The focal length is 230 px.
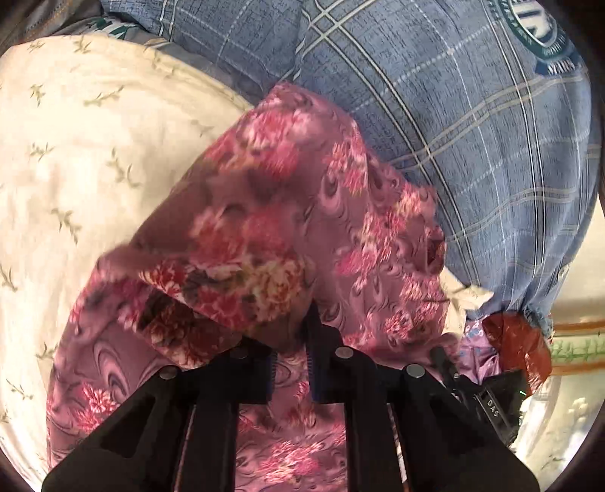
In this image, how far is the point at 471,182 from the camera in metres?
0.235

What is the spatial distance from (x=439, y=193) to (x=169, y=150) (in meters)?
0.306

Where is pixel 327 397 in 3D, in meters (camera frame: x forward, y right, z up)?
(0.065, 0.011, -0.049)

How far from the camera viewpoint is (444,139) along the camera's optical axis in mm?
202

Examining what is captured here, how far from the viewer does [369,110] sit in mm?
197

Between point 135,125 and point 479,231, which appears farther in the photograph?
point 479,231

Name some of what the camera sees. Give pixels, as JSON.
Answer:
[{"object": "thin pink-and-purple floral garment", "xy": [287, 212]}, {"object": "cream patterned sheet", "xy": [76, 159]}]

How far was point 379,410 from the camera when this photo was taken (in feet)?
0.170

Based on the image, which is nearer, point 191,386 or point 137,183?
point 191,386

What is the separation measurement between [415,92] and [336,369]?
0.242m

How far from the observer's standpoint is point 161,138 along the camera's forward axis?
0.380 feet

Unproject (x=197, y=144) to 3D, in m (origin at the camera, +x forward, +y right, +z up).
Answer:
(0.126, -0.060, 0.065)

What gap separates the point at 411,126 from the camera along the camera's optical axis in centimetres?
20.1

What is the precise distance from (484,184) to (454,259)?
169 mm

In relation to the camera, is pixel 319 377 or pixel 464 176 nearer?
pixel 319 377

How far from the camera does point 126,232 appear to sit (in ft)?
0.360

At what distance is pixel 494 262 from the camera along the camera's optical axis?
33.5cm
